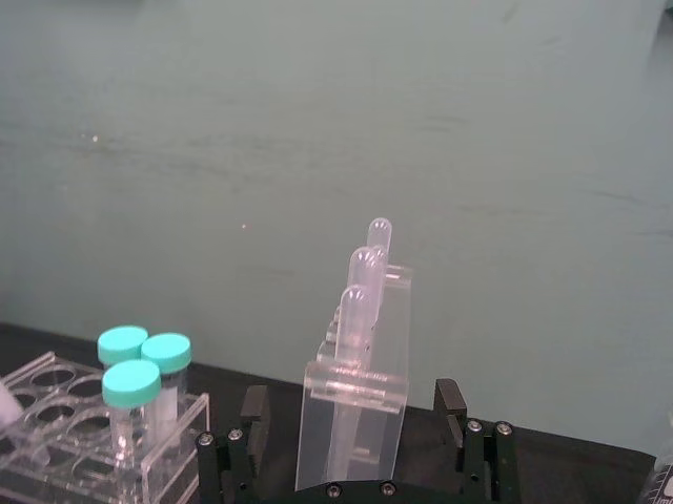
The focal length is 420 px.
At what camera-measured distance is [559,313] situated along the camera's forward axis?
74.5 cm

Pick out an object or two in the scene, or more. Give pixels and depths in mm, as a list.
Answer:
- stand (358, 411): 187 mm

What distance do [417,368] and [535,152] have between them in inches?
18.37

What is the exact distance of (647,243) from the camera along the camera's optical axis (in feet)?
2.209

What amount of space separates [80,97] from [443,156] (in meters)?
0.692

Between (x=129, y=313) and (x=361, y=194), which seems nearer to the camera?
(x=361, y=194)

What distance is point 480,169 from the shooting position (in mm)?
691

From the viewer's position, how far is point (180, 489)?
32.0 centimetres

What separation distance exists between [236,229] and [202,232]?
0.242ft

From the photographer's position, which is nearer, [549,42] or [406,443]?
[406,443]

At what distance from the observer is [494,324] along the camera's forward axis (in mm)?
781

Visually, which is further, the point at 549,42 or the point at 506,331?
the point at 506,331

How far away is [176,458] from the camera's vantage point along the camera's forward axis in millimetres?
311

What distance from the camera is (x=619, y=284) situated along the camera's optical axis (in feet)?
2.312

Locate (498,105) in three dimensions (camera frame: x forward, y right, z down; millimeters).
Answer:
(655, 261, -235)

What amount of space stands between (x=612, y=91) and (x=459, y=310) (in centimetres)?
43.2

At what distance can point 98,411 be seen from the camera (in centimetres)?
35.2

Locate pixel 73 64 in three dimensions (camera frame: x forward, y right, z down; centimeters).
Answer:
(77.2, -49.3, -35.6)
